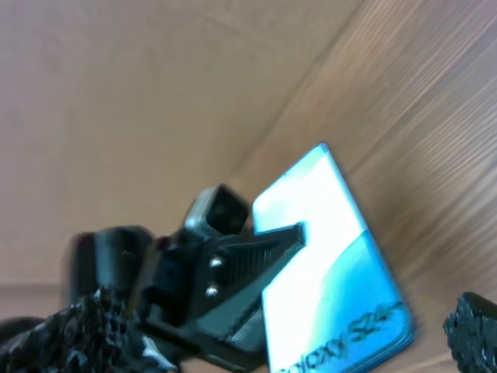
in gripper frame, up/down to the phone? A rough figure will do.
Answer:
5 cm down
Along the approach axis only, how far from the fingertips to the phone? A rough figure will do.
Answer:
4 cm
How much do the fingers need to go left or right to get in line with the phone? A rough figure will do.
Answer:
2 cm to the right
